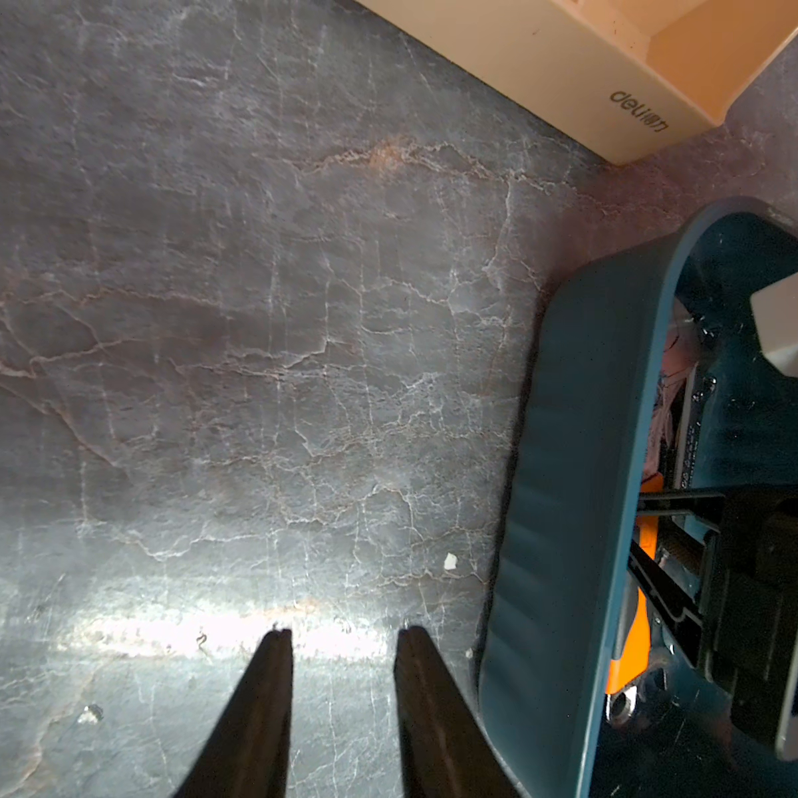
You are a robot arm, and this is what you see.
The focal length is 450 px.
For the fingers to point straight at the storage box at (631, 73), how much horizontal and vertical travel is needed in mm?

right 106; up 113

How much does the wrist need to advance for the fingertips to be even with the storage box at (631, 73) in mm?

135

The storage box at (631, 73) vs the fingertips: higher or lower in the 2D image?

higher

